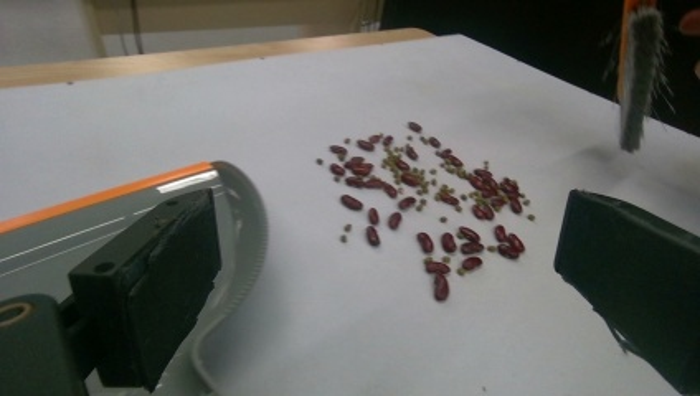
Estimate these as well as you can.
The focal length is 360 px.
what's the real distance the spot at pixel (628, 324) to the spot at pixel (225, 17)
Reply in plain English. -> The spot at pixel (628, 324) and the spot at pixel (225, 17) sit about 165.0 centimetres from each other.
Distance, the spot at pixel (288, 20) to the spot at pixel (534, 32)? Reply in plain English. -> The distance from the spot at pixel (288, 20) to the spot at pixel (534, 32) is 105.2 centimetres.
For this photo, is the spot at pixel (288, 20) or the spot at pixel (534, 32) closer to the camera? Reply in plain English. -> Comparing how far the spot at pixel (288, 20) and the spot at pixel (534, 32) are from the camera, the nearer is the spot at pixel (534, 32).
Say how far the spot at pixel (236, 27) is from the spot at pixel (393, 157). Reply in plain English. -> The actual distance between the spot at pixel (236, 27) and the spot at pixel (393, 157) is close to 144.1 centimetres.
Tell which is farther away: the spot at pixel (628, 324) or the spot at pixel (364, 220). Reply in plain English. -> Of the spot at pixel (628, 324) and the spot at pixel (364, 220), the one farther from the camera is the spot at pixel (364, 220).
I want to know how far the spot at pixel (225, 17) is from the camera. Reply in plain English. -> The camera sees the spot at pixel (225, 17) at a depth of 143.4 centimetres.
